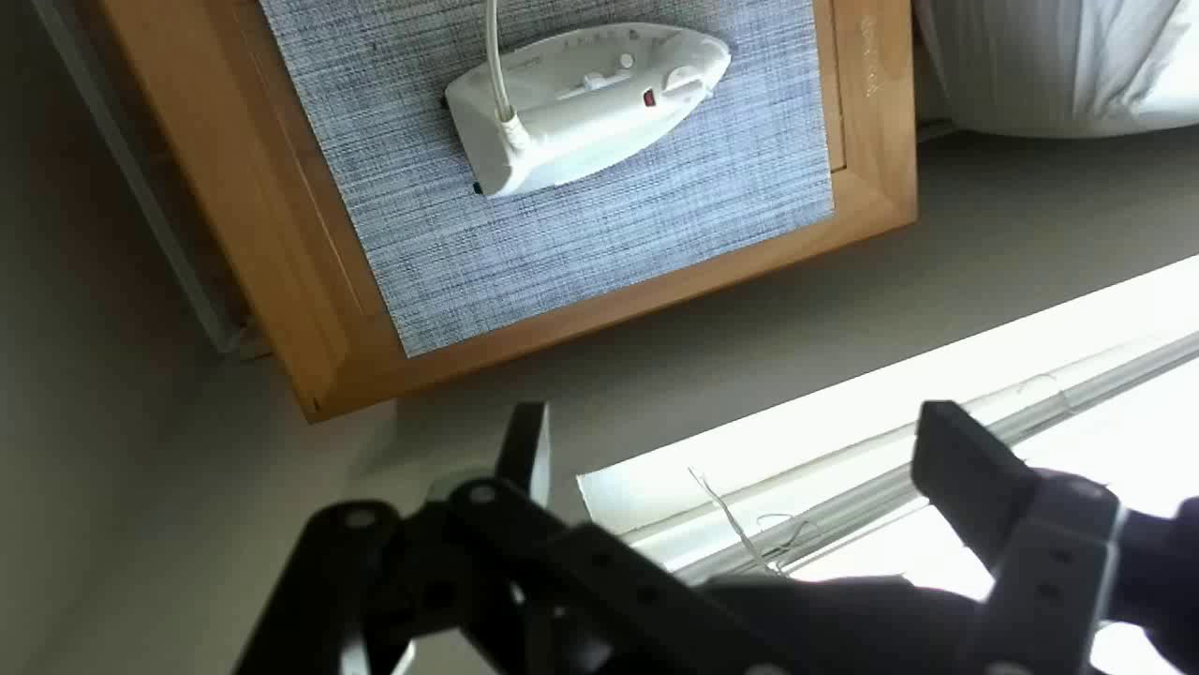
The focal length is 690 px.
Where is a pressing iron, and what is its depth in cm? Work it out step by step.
Location: (564, 106)
Edges: (446, 91), (675, 126)
Size in pixels = sqrt((675 - 446)^2 + (126 - 91)^2) = 232 px
Real size ≈ 17.8 cm
Distance from the camera = focal length * real size / size in pixels = 690 * 17.8 / 232 = 52.9 cm
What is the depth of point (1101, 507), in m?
0.11
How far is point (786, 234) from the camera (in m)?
0.69
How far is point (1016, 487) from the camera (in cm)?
12.5
